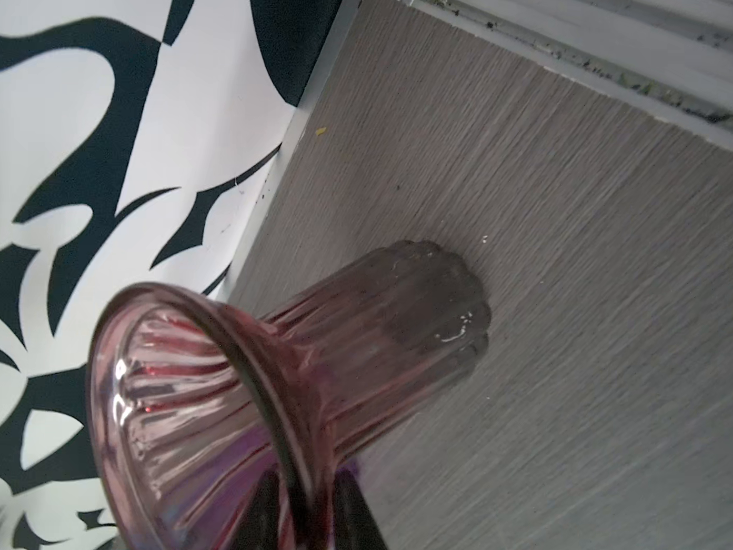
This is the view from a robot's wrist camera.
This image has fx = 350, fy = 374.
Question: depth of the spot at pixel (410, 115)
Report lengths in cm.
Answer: 28.5

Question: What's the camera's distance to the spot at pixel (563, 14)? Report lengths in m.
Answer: 0.249

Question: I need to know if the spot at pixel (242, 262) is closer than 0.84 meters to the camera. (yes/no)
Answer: Yes

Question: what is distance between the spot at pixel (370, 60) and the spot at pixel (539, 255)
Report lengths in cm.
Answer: 19.5

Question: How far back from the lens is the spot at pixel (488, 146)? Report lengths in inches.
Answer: 10.2

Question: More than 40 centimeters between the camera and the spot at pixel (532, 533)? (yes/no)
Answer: No

